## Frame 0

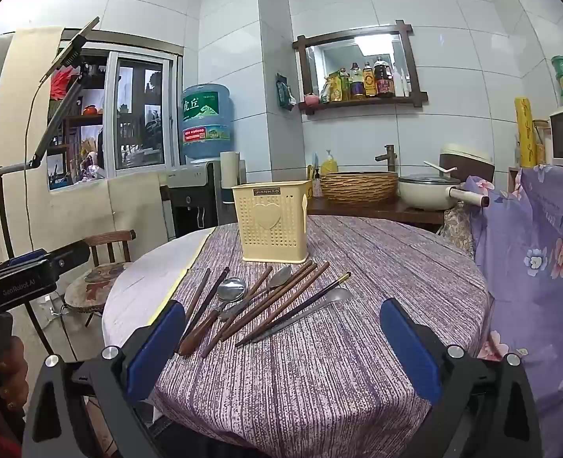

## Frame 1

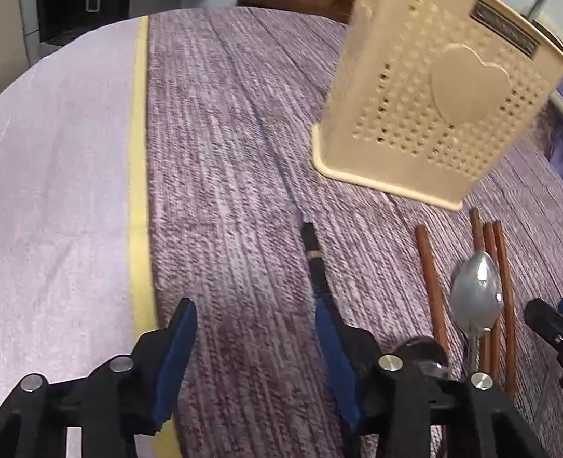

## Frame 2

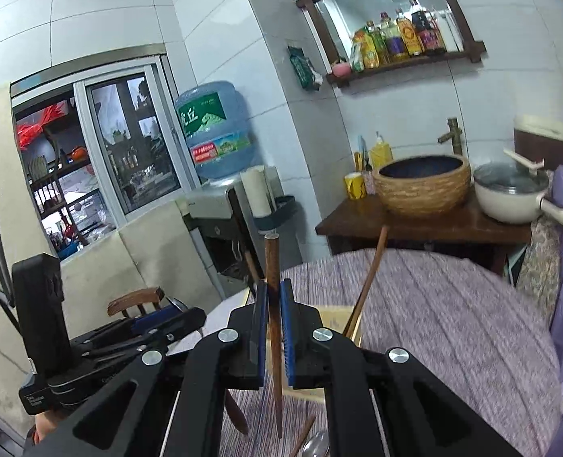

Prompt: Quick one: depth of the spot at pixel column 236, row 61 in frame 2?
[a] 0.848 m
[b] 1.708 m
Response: [a] 0.848 m

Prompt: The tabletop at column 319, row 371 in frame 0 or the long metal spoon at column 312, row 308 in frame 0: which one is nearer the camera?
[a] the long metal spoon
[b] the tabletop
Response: [b] the tabletop

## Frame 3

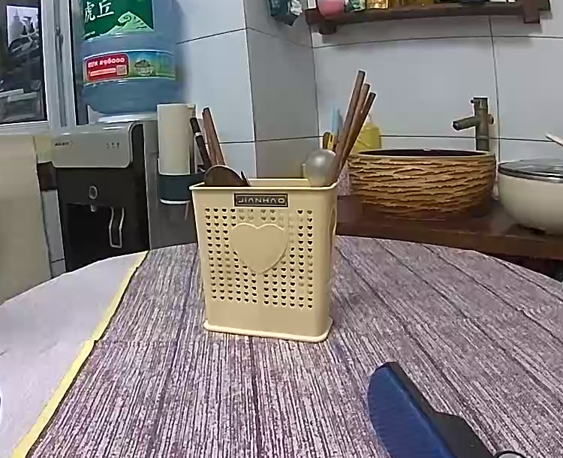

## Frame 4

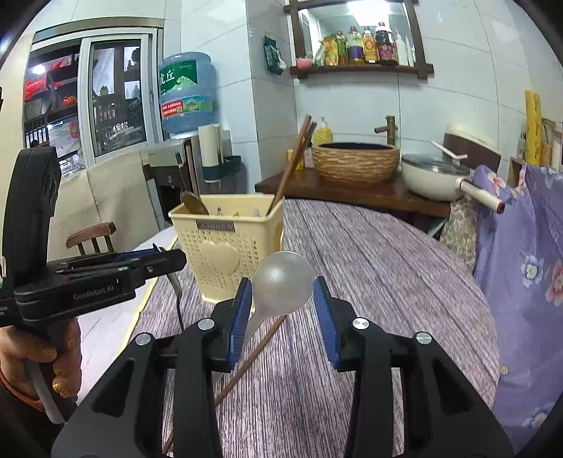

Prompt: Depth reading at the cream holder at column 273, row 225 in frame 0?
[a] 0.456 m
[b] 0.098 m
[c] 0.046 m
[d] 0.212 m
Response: [a] 0.456 m

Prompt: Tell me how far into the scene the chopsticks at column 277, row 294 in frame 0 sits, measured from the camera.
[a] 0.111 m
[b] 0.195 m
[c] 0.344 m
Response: [c] 0.344 m

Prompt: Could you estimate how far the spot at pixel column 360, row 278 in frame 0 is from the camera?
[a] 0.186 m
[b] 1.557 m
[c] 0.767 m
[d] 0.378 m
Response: [d] 0.378 m

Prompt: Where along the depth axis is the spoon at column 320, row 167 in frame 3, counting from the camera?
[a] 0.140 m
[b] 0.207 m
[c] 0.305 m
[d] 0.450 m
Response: [d] 0.450 m

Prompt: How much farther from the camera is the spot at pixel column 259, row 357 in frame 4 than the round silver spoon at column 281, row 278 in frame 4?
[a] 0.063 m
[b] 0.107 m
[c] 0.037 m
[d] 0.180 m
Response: [b] 0.107 m

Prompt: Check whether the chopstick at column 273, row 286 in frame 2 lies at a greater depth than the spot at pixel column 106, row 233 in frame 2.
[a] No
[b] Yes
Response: [a] No

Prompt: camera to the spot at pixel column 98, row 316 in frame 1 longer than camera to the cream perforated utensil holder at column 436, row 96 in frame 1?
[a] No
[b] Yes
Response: [a] No

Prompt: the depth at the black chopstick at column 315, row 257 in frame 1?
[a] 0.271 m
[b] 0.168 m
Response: [b] 0.168 m

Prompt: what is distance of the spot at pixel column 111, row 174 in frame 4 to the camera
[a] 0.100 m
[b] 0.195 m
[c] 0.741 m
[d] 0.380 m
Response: [c] 0.741 m

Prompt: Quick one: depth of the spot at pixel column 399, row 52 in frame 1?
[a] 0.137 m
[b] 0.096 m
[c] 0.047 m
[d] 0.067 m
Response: [a] 0.137 m

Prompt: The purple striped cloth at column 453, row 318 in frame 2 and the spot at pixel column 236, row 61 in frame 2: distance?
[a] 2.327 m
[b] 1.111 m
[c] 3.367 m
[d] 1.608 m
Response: [b] 1.111 m

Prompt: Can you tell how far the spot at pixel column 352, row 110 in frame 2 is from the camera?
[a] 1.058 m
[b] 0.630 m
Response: [a] 1.058 m

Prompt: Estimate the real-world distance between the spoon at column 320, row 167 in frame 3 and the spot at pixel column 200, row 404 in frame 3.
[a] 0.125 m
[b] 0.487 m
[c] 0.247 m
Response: [c] 0.247 m

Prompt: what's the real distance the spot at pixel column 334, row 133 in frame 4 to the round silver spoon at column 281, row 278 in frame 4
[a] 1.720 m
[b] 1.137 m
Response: [b] 1.137 m

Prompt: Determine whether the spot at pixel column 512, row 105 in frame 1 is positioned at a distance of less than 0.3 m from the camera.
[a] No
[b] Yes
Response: [b] Yes

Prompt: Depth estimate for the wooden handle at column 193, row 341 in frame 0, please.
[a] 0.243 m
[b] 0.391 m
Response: [a] 0.243 m

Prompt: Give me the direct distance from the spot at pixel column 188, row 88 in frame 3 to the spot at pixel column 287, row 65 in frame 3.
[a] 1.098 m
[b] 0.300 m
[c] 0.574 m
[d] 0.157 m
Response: [b] 0.300 m

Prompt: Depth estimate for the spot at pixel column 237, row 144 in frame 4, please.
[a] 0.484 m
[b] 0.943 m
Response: [b] 0.943 m

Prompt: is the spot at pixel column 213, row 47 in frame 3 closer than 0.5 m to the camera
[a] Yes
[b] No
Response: [b] No

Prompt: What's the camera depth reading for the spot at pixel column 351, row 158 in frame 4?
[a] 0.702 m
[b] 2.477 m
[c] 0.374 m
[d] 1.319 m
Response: [a] 0.702 m

